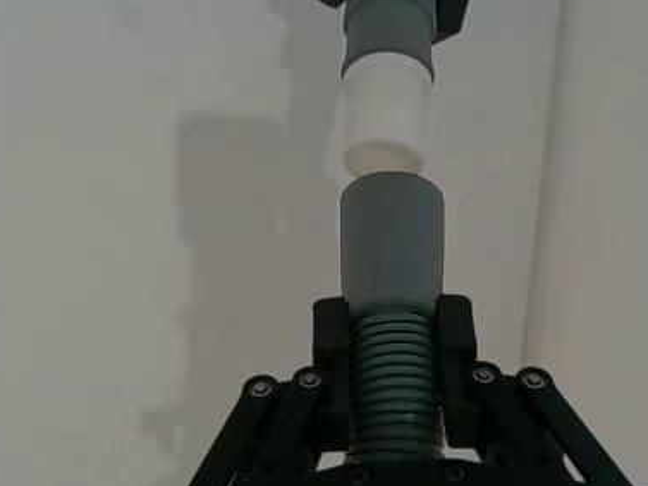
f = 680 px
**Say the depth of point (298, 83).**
Around 34.8 centimeters

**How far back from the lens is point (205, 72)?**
Around 32.4 centimeters

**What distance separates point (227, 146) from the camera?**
Around 32.5 centimeters

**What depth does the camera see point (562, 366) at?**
Around 41.9 centimeters

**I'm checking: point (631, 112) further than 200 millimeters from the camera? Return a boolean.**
True

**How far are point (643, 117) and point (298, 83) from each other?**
Around 25.6 centimeters

